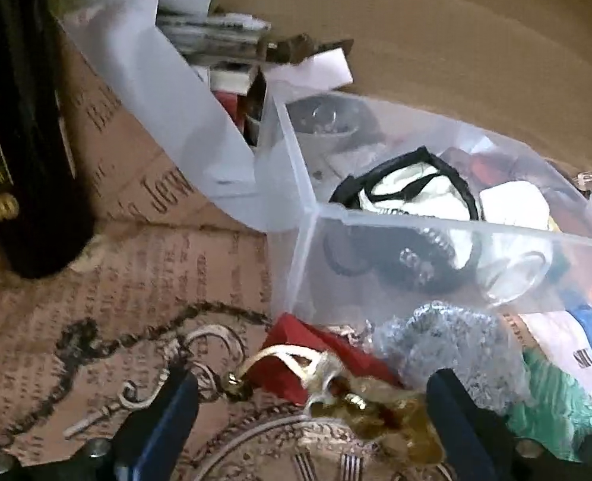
Are the camera and the point at (345,18) less than 10 inches apart? -> no
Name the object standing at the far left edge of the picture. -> It is a dark, cylindrical object that looks like a bottle.
Quick one: depth of the point at (472,456)? Give it in inches. -> 2.7 inches
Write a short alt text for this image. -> A clear plastic bin and assorted small items on a cluttered, print-covered surface.
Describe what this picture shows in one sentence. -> A translucent plastic bin holding assorted items sits on a brown surface printed with text, surrounded by a shiny gold object, a red item, crumpled clear plastic, green material and a dark bottle-like object, with dark gripper fingers at the bottom edge.
What is the distance between the camera and the point at (372,418)? Give it in inches. -> 4.3 inches
